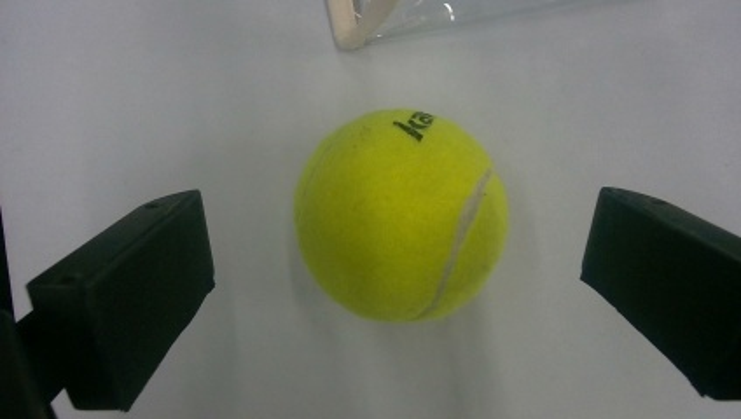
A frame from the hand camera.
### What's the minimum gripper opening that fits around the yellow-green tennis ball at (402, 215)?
To grasp the yellow-green tennis ball at (402, 215), the gripper must open about 6.0 cm.

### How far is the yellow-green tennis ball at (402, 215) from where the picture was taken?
Seen from the camera, the yellow-green tennis ball at (402, 215) lies at a depth of 9.3 cm.

